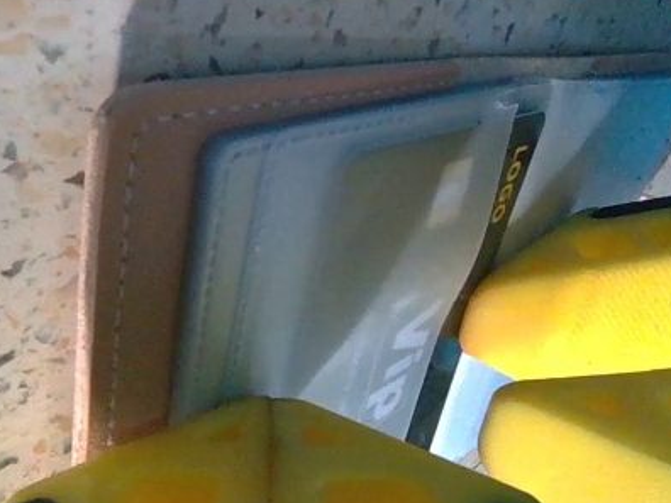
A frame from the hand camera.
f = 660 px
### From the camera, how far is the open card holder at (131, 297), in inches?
About 2.8 in.

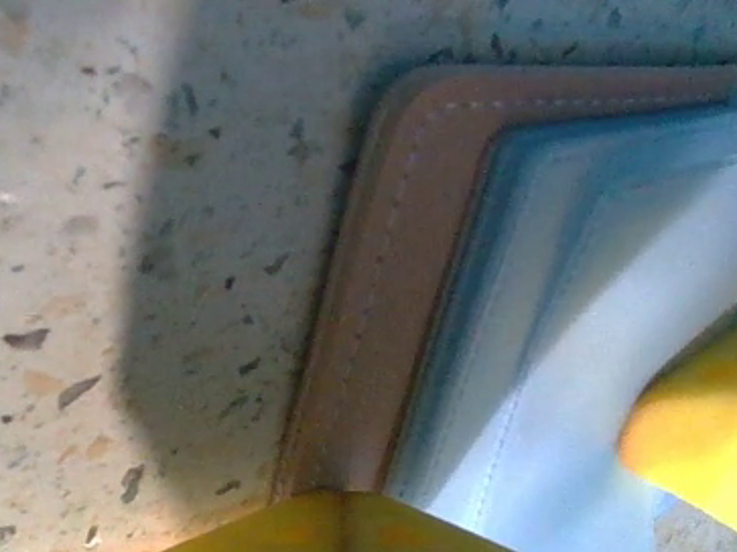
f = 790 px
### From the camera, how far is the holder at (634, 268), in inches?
About 3.9 in.

